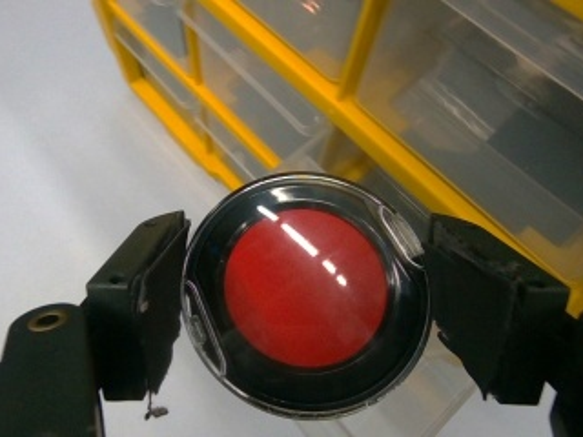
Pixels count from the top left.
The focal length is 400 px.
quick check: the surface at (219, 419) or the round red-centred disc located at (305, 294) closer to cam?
round red-centred disc located at (305, 294)
